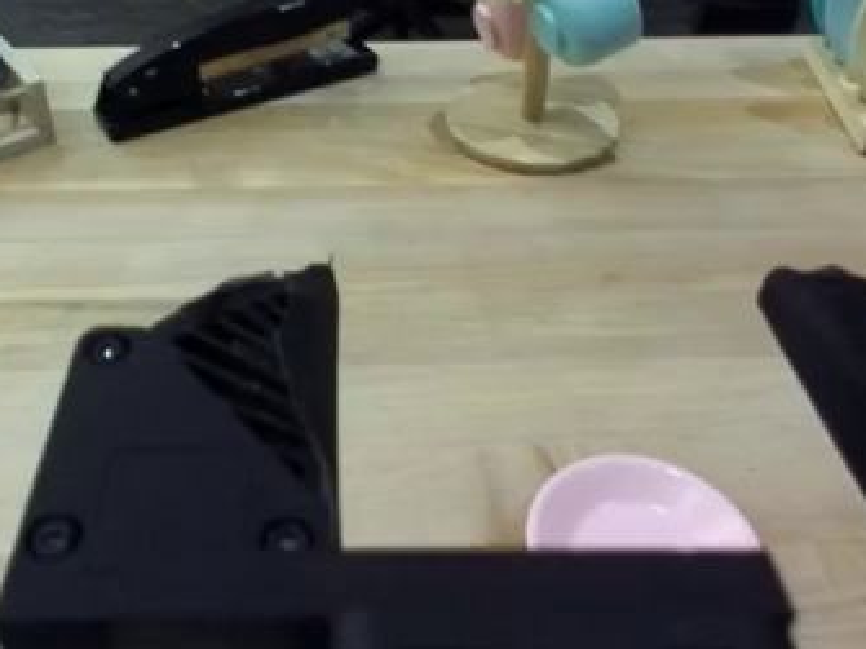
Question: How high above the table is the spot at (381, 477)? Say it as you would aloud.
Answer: Zero centimetres.

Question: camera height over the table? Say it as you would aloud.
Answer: Twenty-nine centimetres.

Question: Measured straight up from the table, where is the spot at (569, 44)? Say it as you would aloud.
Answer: Eight centimetres.

